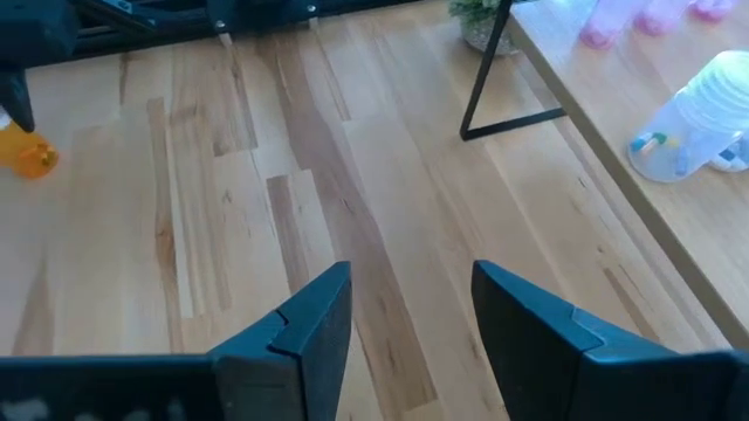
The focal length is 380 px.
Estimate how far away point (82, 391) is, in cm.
3.5
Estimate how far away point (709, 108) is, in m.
0.16
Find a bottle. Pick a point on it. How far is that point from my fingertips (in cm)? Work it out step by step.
Where the fingertips would meet: pixel (419, 276), depth ≈ 10.9 cm
Bottle: pixel (698, 124), depth ≈ 17.0 cm
Ahead = object depth − fingertip depth = 17.0 − 10.9 = 6.1 cm
Right of the fingertips ≈ 13.2 cm
Down from the fingertips ≈ -5.8 cm
Total distance = √(ahead² + right² + down²) = √(6.1² + 13.2² + (-5.8)²) = 15.7 cm
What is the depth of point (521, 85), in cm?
43.6
